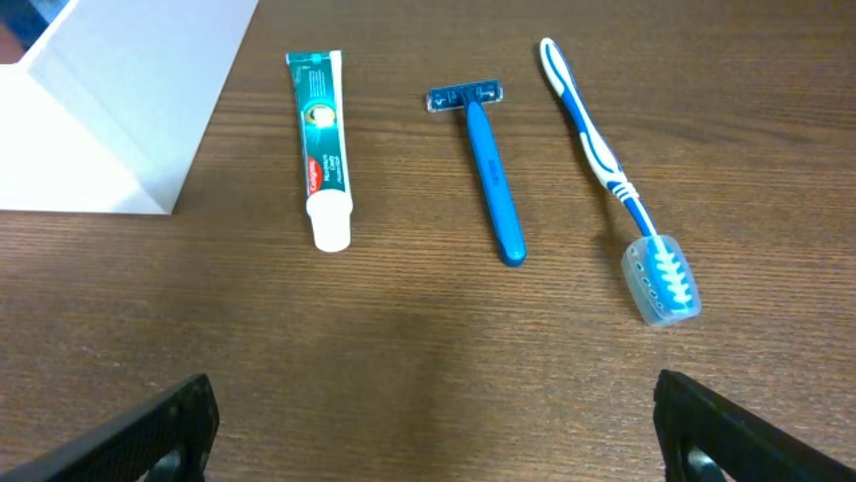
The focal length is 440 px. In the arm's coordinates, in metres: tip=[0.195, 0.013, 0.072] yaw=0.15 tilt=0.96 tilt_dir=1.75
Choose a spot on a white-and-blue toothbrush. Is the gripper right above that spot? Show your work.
White-and-blue toothbrush: at (658, 275)
Spot straight below the gripper: (433, 440)
Offset right in the picture ~ 0.092 m
Offset up in the picture ~ 0.058 m
Picture right, in the arm's axes = (cos(yaw), sin(yaw)) = (cos(0.15), sin(0.15)) = (0.989, 0.149)
Picture up, in the arm's axes = (-sin(yaw), cos(yaw)) = (-0.149, 0.989)
Move = offset right * picture right + offset up * picture up = 0.092 * (0.989, 0.149) + 0.058 * (-0.149, 0.989) = (0.082, 0.071) m
Target = tip + move = (0.195, 0.013) + (0.082, 0.071) = (0.277, 0.084) m
Length of the move = sqrt(0.082**2 + 0.071**2) = 0.108 m
Lined up (within 0.02 m)? 0.108 >= 0.02, so no
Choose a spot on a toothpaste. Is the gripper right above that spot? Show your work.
Toothpaste: at (313, 66)
Spot straight below the gripper: (433, 440)
Offset right in the picture ~ -0.071 m
Offset up in the picture ~ 0.205 m
Picture right, in the arm's axes = (cos(yaw), sin(yaw)) = (cos(0.15), sin(0.15)) = (0.989, 0.149)
Picture up, in the arm's axes = (-sin(yaw), cos(yaw)) = (-0.149, 0.989)
Move = offset right * picture right + offset up * picture up = -0.071 * (0.989, 0.149) + 0.205 * (-0.149, 0.989) = (-0.101, 0.192) m
Target = tip + move = (0.195, 0.013) + (-0.101, 0.192) = (0.094, 0.205) m
Length of the move = sqrt((-0.101)**2 + 0.192**2) = 0.217 m
Lined up (within 0.02 m)? 0.217 >= 0.02, so no
